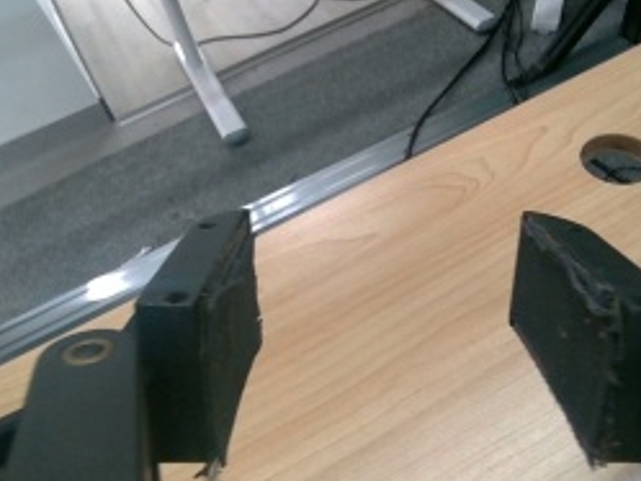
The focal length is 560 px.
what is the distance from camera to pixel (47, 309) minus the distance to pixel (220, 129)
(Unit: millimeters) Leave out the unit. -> -244
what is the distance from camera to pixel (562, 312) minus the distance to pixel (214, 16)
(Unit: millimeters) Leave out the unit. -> -1751
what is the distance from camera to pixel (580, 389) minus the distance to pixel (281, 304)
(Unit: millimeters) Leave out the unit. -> -268
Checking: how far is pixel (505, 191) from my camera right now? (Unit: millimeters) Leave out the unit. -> 378
